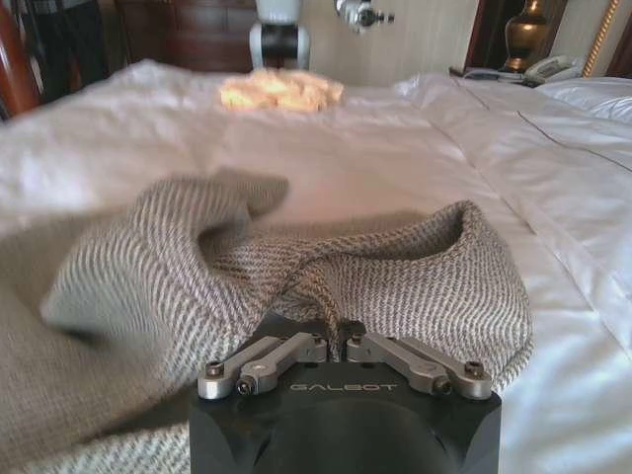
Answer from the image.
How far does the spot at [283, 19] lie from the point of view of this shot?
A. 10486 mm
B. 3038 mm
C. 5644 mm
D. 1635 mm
D. 1635 mm

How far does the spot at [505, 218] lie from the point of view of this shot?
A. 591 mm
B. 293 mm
A. 591 mm

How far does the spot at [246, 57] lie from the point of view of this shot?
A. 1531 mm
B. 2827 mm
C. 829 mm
B. 2827 mm

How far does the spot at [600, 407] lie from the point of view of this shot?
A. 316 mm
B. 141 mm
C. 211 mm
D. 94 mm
A. 316 mm

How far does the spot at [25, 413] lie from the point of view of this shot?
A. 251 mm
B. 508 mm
A. 251 mm

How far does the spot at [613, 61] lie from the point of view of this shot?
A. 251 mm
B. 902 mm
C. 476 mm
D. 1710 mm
D. 1710 mm

